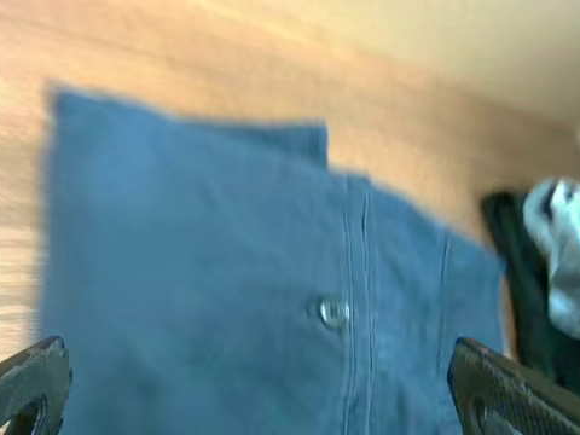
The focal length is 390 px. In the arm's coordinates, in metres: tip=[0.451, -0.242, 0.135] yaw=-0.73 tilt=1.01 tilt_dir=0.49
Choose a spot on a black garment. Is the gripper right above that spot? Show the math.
Black garment: pixel (569, 360)
Going straight down, the gripper lands at: (131, 385)
Offset right in the image ≈ 0.403 m
Offset up in the image ≈ 0.034 m
Image right, in the arm's axes = (cos(yaw), sin(yaw)) = (cos(-0.73), sin(-0.73)) = (0.745, -0.667)
Image up, in the arm's axes = (-sin(yaw), cos(yaw)) = (0.667, 0.745)
Move = offset right × image right + offset up × image up = 0.403 × (0.745, -0.667) + 0.034 × (0.667, 0.745) = (0.323, -0.243) m
Goal = tip + move = (0.451, -0.242) + (0.323, -0.243) = (0.774, -0.485) m
Distance to move = √(0.323² + (-0.243)²) = 0.404 m
Lined up (within 0.02 m)? 0.404 ≥ 0.02, so no
